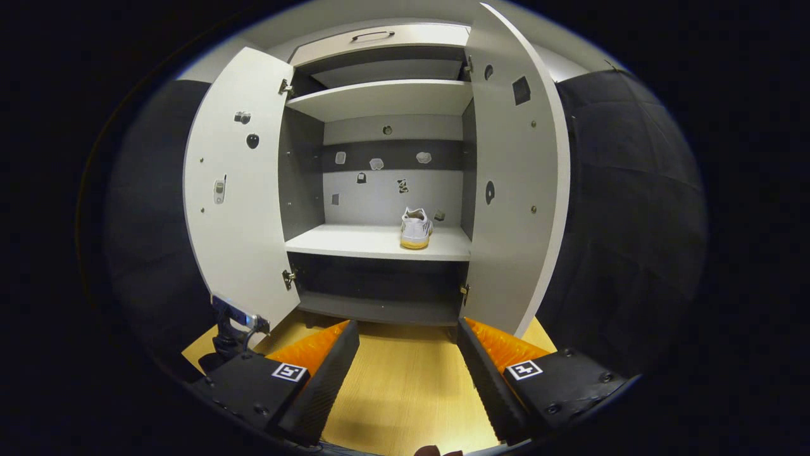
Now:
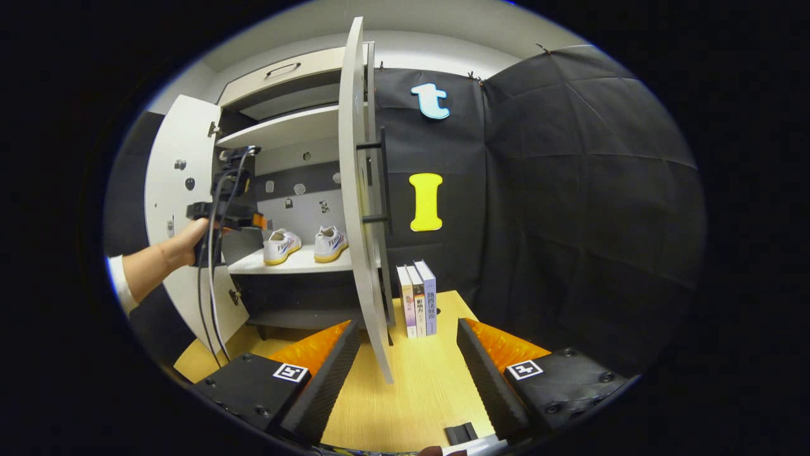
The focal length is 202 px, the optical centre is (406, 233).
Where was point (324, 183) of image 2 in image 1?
[406, 161]
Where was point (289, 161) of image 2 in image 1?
[366, 133]
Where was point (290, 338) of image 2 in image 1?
hidden
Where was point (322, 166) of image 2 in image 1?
[405, 142]
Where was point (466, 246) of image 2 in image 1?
hidden
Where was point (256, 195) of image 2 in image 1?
[323, 165]
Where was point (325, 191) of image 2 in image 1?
[406, 170]
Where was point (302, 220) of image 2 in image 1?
[376, 198]
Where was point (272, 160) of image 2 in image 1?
[346, 130]
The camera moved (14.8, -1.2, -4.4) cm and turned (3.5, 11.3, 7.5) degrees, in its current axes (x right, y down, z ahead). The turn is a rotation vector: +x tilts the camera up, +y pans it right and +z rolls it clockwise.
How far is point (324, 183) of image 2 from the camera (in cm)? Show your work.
Same point in image 1: (406, 161)
Lens distortion: too large to triangulate
Depth by eye ≈ 67.5 cm
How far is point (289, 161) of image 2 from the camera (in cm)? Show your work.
Same point in image 1: (366, 133)
Lens distortion: too large to triangulate
Depth by eye ≈ 63.2 cm
